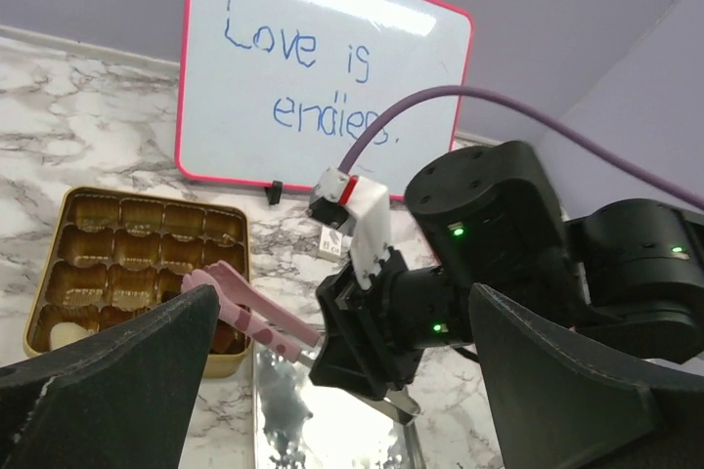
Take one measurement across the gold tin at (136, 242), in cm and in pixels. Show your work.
Actual size: about 19.2 cm
Opposite edges: (42, 276), (234, 208)
Size in pixels = sqrt((234 - 42)^2 + (276 - 208)^2) = 204 px
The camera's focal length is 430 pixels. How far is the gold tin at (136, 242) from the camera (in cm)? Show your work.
Depth = focal length * actual size / size in pixels = 430 * 19.2 / 204 = 40.5 cm
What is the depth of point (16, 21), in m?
0.576
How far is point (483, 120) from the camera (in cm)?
96.4
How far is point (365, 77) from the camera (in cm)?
60.3
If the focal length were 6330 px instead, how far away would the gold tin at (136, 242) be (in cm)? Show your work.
Depth = focal length * actual size / size in pixels = 6330 * 19.2 / 204 = 595.8 cm
